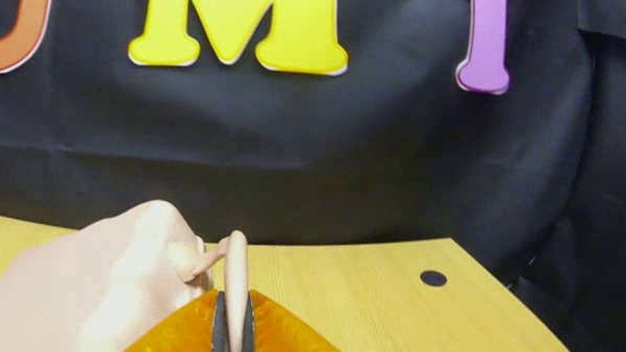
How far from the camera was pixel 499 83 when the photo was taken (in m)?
0.538

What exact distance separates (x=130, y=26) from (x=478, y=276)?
754mm

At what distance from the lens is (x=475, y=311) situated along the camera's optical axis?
1.457 ft

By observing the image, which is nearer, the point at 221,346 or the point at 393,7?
the point at 221,346

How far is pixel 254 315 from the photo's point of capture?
12.1 cm

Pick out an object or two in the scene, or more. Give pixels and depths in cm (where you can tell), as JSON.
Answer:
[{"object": "pale pink suitcase", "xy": [67, 316]}, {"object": "light wooden tabletop", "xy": [471, 337], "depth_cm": 38.7}]

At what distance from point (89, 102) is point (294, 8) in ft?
1.143

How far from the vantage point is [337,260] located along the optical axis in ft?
1.822

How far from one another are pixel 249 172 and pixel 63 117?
1.039ft

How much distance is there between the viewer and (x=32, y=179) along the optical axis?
415 mm

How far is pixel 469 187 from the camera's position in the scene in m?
0.612

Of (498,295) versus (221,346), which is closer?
(221,346)

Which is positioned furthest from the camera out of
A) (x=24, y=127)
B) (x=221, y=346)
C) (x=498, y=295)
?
(x=498, y=295)

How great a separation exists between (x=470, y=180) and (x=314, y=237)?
33.0 centimetres

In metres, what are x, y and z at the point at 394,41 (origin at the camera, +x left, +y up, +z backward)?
(-0.137, 0.232, -0.468)

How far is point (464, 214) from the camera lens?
63.7 cm

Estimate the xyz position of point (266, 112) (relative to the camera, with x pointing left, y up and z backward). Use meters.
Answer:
(0.067, 0.104, -0.469)

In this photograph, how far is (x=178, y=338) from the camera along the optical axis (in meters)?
0.097
